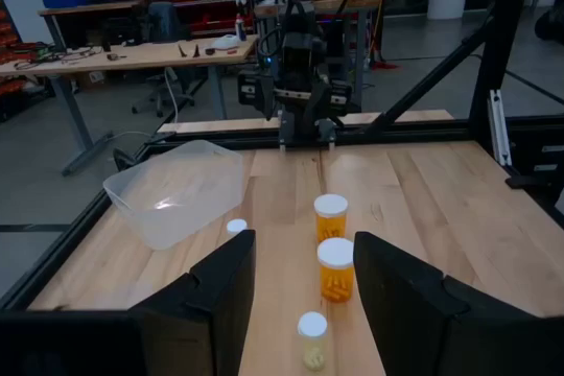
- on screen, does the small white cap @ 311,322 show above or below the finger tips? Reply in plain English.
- In the picture, the small white cap @ 311,322 is below the finger tips.
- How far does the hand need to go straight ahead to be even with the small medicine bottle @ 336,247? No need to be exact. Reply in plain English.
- Ignoring sideways offset, the small medicine bottle @ 336,247 is ahead of the fingertips along the gripper's axis by 24 centimeters.
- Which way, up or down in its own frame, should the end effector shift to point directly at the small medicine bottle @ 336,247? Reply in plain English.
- To aim directly at the small medicine bottle @ 336,247, the end effector must shift, in its own frame, down.
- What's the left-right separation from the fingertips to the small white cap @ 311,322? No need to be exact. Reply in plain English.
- To line the gripper up with the small white cap @ 311,322, it needs to move 2 centimeters right.
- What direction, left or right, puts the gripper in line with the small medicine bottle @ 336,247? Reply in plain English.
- To grasp the small medicine bottle @ 336,247, the jaws have to slide right.
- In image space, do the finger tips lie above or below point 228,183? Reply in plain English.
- In the picture, the finger tips are below point 228,183.
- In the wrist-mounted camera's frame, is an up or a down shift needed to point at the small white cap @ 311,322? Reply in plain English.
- For the jaws to point directly at the small white cap @ 311,322, the camera frame direction is down.
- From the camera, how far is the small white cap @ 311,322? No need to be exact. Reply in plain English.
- The z-distance from the camera to the small white cap @ 311,322 is 31 centimeters.
